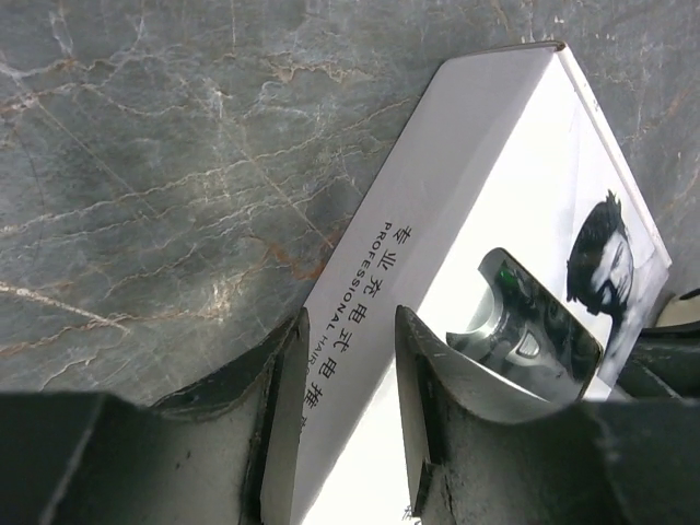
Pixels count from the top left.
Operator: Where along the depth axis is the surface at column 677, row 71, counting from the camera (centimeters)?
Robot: 34.7
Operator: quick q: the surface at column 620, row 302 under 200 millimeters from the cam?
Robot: no
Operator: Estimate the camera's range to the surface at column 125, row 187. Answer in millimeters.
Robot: 142
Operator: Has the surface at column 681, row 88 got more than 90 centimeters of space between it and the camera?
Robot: no
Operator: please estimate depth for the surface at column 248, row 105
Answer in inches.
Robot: 6.2
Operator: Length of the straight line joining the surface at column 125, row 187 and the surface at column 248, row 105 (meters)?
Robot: 0.053
